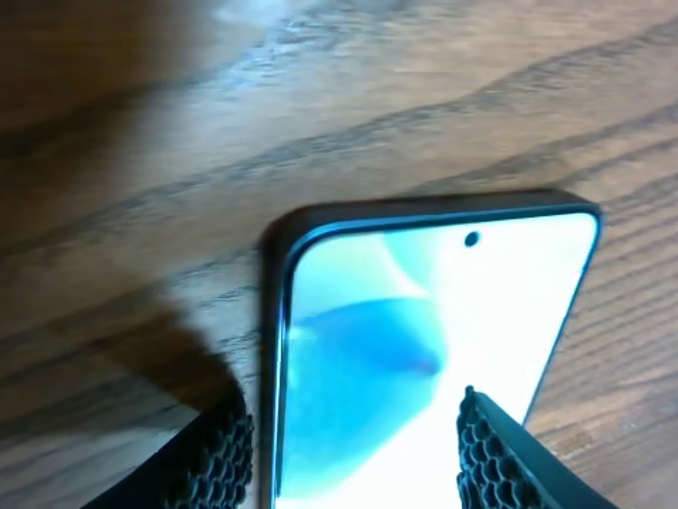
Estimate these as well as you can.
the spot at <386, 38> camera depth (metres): 0.072
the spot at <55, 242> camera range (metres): 0.066
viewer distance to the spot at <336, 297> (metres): 0.083
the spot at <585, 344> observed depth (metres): 0.142
